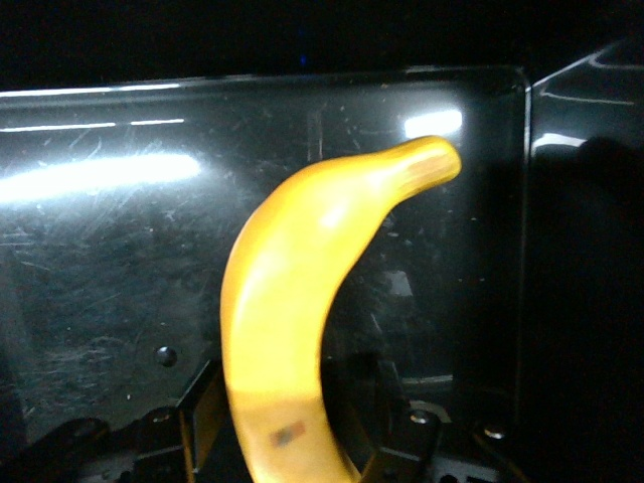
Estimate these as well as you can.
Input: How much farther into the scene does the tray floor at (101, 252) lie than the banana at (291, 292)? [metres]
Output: Estimated 0.026 m.
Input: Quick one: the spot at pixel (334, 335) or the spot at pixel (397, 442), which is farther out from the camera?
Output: Looks like the spot at pixel (334, 335).
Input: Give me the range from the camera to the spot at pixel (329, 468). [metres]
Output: It's 0.140 m away.
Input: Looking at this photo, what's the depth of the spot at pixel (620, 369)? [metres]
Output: Approximately 0.125 m.
